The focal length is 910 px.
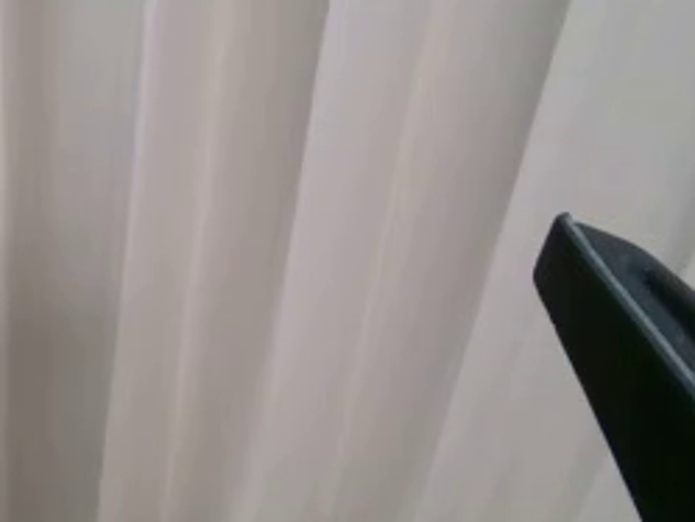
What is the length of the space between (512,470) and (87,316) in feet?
1.608

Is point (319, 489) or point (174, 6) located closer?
point (174, 6)

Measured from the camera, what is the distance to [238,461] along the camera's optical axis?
0.943 metres

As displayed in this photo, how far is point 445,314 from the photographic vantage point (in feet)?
2.897

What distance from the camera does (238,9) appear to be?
68.1 centimetres

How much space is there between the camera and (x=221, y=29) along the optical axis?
0.685 metres

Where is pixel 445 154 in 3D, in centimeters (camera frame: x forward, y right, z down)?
(79.2, 7.6, -8.8)

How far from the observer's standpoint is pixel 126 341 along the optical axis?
811 millimetres

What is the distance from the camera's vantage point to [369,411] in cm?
94.0

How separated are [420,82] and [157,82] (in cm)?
20.9

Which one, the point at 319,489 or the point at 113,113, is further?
the point at 319,489

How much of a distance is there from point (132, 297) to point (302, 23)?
279 millimetres

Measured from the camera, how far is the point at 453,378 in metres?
0.927

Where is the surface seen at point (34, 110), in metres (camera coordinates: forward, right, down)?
(0.716, -0.259, -0.126)

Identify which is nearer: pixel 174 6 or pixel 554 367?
pixel 174 6

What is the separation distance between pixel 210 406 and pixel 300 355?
0.345 feet

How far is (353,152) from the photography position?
76.9 centimetres

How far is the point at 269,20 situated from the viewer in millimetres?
692

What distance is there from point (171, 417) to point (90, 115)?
333 mm

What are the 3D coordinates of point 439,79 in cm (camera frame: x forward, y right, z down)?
(75.2, 6.8, -14.4)

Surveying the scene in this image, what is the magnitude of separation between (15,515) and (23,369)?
221 mm
